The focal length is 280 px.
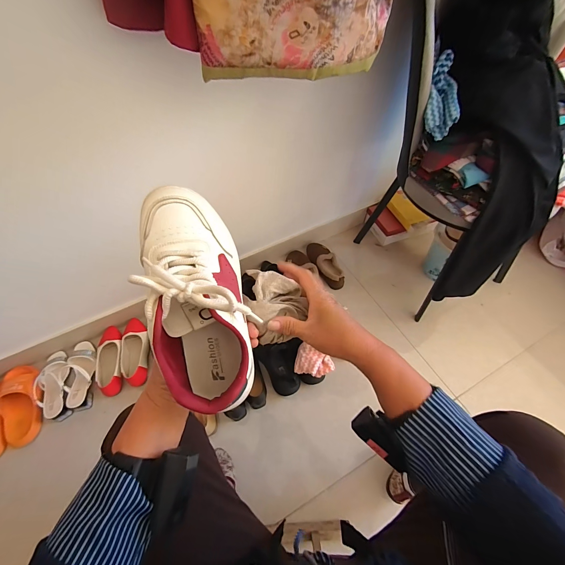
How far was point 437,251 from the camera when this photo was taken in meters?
1.064

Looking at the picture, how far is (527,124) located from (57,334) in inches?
58.25

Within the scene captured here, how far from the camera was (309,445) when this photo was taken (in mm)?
1241

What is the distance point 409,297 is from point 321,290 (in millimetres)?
890

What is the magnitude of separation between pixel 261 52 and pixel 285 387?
80.5 centimetres

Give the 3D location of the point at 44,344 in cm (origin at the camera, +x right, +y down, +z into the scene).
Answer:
(-81.0, 21.1, 95.8)

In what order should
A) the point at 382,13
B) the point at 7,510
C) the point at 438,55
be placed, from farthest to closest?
1. the point at 7,510
2. the point at 438,55
3. the point at 382,13

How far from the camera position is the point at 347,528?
18.37 inches

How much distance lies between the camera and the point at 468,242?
0.760 metres

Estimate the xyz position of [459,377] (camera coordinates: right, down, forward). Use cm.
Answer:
(58.4, 31.4, 93.0)

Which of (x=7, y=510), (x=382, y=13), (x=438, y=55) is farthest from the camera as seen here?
(x=7, y=510)

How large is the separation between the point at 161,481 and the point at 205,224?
26.6 centimetres

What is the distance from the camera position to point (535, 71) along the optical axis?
2.074 feet

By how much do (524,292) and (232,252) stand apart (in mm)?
1270

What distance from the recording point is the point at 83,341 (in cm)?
99.4

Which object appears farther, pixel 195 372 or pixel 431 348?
pixel 431 348

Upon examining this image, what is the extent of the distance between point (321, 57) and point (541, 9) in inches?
22.85

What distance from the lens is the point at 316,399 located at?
124.7 centimetres

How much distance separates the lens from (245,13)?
39.3 centimetres

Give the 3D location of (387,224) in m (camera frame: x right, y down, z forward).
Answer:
(0.449, -0.249, 1.201)

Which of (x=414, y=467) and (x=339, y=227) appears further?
(x=339, y=227)

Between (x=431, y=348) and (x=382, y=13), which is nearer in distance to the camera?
(x=382, y=13)

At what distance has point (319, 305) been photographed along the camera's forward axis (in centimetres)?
34.0
